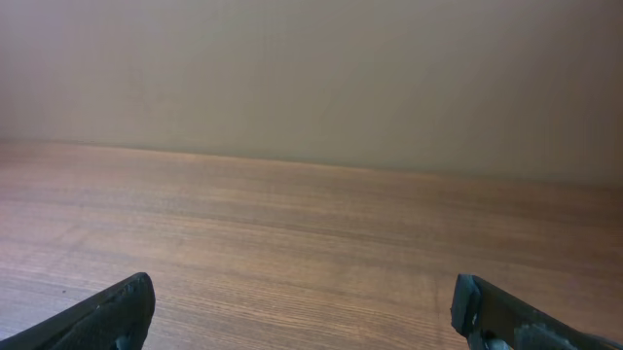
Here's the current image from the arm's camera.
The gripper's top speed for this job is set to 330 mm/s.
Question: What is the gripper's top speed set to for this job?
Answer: 330 mm/s

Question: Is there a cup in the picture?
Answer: No, there isn't.

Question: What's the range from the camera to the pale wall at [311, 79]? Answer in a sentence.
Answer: The image puts the pale wall at [311, 79] at a depth of 23.3 in.

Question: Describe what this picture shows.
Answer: A bare brown wood-grain surface lies in front of a plain pale wall, with two dark gripper fingers reaching in from the bottom corners.

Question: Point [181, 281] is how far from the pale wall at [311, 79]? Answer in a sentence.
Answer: The 3D distance between the pale wall at [311, 79] and point [181, 281] comes to 16.2 in.

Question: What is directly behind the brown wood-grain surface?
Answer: A plain, pale wall.

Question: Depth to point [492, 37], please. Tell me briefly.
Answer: The depth of point [492, 37] is 20.1 in.

